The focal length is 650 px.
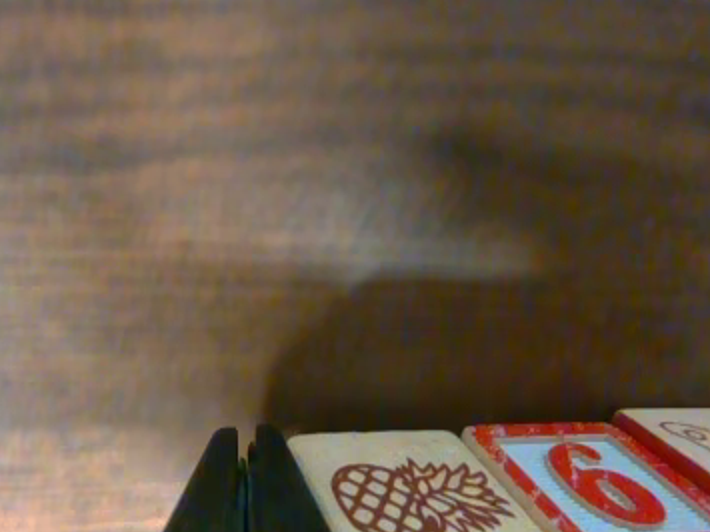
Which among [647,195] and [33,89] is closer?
[33,89]

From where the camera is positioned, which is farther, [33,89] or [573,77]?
[573,77]

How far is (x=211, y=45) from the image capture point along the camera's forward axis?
0.290 ft

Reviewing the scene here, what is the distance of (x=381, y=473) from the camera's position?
9.8 cm

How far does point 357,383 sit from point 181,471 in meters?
0.033

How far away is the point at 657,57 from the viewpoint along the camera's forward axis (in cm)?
11.0

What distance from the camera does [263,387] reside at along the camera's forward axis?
10.6cm

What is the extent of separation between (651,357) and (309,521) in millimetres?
83

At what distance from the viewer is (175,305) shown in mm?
97

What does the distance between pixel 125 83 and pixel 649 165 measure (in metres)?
0.086

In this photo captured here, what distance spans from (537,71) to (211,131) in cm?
5.2

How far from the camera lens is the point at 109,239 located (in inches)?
3.60

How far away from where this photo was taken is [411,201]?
0.342 ft

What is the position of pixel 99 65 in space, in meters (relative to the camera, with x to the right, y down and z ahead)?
(-0.035, -0.028, 0.084)

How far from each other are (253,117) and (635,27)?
62 millimetres

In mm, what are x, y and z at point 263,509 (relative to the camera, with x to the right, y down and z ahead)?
(-10, 26, 70)

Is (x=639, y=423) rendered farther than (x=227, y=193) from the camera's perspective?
Yes

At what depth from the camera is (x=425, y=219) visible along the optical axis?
0.348ft

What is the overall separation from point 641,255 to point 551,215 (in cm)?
1.9

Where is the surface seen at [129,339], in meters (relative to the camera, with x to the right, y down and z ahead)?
(-0.035, 0.011, 0.097)

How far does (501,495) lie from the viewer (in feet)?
0.325
